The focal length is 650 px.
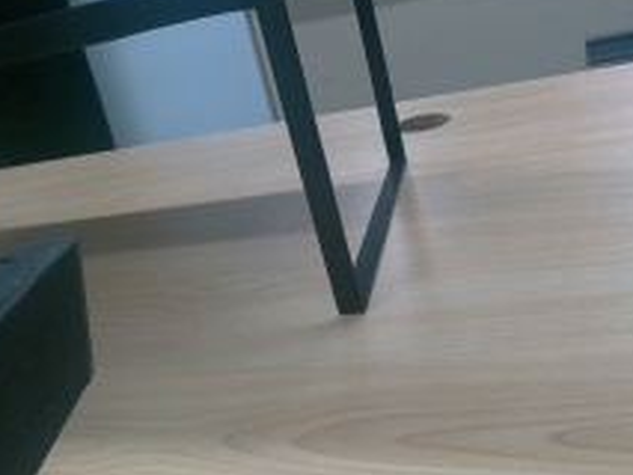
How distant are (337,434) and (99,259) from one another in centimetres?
23.1

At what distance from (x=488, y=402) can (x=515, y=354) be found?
0.024 metres

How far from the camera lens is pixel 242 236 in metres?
0.356

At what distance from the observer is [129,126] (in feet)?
6.108

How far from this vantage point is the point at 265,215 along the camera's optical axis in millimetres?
378

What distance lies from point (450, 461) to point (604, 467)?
0.038 metres

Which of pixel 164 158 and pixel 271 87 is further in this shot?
pixel 271 87

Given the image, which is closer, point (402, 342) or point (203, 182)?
point (402, 342)

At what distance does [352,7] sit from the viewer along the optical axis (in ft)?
5.204

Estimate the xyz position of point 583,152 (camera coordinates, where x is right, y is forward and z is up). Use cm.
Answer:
(14.6, 35.3, 4.7)

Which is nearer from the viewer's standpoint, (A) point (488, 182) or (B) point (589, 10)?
(A) point (488, 182)

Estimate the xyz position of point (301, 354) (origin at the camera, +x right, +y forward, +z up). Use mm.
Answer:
(-5, 236, -43)

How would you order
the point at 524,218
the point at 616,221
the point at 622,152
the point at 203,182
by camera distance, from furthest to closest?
the point at 203,182, the point at 622,152, the point at 524,218, the point at 616,221

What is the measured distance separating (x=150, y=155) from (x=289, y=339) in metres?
0.391

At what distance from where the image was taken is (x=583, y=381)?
0.189 m

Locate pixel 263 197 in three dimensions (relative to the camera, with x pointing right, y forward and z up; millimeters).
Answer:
(-34, 410, 26)

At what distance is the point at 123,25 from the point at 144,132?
5.608 feet

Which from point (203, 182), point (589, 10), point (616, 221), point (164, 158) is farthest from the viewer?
point (589, 10)

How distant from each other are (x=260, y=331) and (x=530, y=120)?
26.4 centimetres

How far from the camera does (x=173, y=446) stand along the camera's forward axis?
205 millimetres

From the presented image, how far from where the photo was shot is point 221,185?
45.2 centimetres

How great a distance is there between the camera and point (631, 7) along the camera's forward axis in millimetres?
1442

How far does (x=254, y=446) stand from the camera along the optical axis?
0.196m
